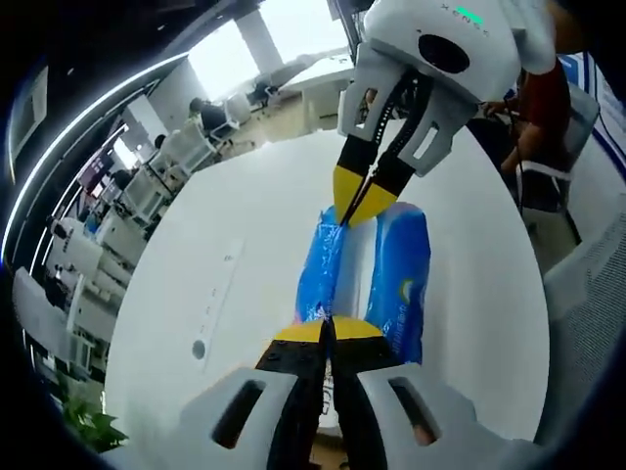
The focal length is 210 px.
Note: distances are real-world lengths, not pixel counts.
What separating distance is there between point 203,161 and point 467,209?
2.66 metres

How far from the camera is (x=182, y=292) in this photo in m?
0.41

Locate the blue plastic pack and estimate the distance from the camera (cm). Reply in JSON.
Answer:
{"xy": [401, 279], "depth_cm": 12.1}

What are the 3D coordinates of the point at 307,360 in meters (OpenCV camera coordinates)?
(-0.005, 0.050, 0.065)

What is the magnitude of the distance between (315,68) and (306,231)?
106.32 inches

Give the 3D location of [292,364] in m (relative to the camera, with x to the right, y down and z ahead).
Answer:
(-0.010, 0.050, 0.062)

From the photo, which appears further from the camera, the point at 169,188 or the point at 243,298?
the point at 169,188

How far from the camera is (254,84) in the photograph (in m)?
3.66

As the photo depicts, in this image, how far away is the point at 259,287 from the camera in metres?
0.35

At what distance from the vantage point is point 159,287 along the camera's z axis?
1.477 ft

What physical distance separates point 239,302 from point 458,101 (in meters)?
0.41

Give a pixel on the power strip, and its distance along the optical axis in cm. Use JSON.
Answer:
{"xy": [218, 299], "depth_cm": 36.3}

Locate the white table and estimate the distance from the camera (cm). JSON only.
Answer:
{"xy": [254, 230], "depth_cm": 45.1}

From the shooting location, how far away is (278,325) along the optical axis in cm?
29.5

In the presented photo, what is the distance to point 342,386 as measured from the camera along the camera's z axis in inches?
2.07

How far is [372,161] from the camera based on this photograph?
0.414 feet

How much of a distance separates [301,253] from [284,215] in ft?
0.38

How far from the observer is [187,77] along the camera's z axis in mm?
3584

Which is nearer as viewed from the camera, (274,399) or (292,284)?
(274,399)

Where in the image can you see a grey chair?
(586, 294)

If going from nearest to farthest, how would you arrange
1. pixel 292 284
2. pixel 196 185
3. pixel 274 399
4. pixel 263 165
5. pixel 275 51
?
pixel 274 399, pixel 292 284, pixel 263 165, pixel 196 185, pixel 275 51
